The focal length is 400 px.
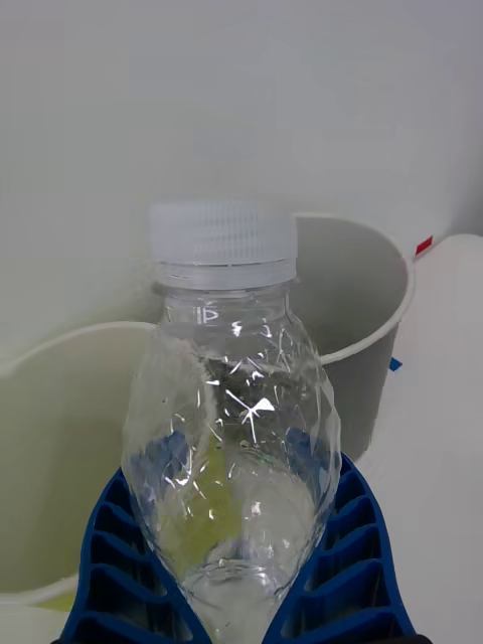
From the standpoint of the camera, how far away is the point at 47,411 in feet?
1.17

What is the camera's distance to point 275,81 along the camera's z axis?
14.45 inches

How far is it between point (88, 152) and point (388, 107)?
1.186 ft

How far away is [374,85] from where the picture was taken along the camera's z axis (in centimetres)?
43.9

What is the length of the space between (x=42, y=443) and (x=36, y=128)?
0.858ft

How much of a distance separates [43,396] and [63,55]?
267mm

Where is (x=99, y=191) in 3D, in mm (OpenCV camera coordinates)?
(-114, -108, 320)

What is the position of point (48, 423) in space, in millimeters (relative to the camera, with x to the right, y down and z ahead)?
(-174, 90, 359)

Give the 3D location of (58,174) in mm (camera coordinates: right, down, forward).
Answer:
(-137, -113, 296)

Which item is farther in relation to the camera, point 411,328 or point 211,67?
point 411,328

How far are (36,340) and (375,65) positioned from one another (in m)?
0.45

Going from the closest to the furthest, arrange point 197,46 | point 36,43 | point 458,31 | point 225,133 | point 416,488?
point 36,43, point 197,46, point 225,133, point 416,488, point 458,31

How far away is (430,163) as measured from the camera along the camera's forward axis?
1.888ft

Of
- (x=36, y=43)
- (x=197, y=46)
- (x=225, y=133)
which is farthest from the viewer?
(x=225, y=133)

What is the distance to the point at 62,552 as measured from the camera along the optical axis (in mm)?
355

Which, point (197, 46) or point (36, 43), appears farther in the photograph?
point (197, 46)

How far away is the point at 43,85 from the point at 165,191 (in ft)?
0.39

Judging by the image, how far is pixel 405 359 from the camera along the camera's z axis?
1.766ft

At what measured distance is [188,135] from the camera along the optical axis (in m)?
0.34

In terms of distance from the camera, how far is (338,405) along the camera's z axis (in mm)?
334

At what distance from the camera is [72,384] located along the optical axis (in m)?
0.36

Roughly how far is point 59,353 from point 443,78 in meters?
0.56
